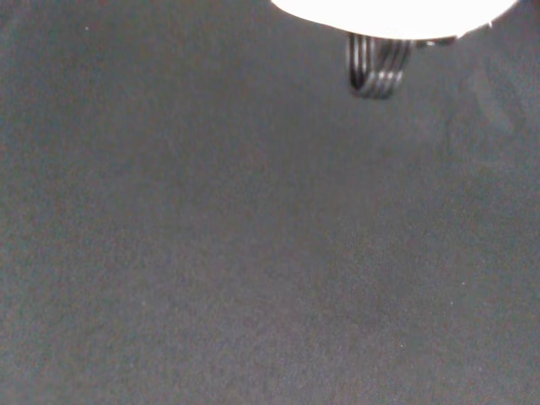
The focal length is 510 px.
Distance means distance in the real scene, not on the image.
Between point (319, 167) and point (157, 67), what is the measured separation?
100mm

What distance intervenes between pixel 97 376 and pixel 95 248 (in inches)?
2.66

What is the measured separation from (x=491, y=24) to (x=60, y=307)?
0.887 feet

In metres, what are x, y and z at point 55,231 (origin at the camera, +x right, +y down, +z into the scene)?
(-0.114, 0.015, 0.273)

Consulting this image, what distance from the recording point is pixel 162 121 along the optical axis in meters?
0.273

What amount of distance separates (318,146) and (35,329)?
177mm

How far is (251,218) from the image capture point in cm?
27.3

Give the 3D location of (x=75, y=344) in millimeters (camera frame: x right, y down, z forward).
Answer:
(-103, 74, 273)

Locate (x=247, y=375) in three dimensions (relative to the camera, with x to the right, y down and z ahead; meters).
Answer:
(-0.013, 0.091, 0.273)

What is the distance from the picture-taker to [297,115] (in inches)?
10.74

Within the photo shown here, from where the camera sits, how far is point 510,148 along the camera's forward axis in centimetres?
27.3

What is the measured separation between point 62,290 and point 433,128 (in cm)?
21.3

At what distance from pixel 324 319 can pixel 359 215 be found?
0.190 feet

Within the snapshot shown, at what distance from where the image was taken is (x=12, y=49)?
10.73 inches

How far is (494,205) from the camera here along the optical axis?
0.895 feet

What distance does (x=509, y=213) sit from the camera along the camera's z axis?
0.895 ft

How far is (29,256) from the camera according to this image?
27.3cm

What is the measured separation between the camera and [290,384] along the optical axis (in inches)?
10.76
